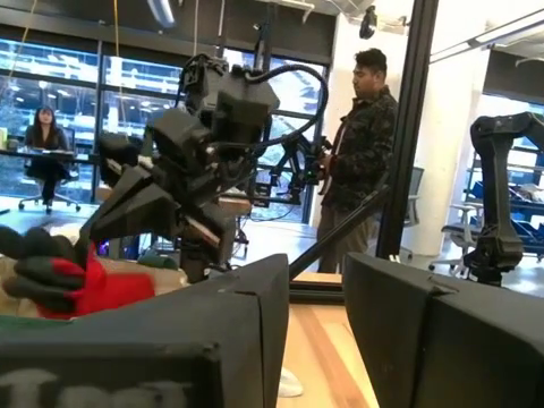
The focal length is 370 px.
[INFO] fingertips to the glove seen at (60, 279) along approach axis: 163 mm
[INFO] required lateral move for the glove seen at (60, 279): left
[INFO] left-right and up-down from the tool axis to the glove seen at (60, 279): left: 194 mm, down: 102 mm
